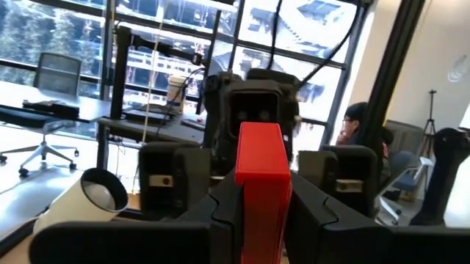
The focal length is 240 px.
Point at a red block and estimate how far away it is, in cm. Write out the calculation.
Position in the image: (261, 169)
Opposite edges: (243, 193), (291, 193)
Apparent size = 291 - 243 = 48 px
True size ≈ 1.6 cm
Distance from the camera = focal length × true size / apparent size = 240 × 1.6 / 48 = 8.0 cm
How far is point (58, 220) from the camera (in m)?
0.438
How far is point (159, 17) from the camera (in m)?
2.987
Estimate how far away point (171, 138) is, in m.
0.963
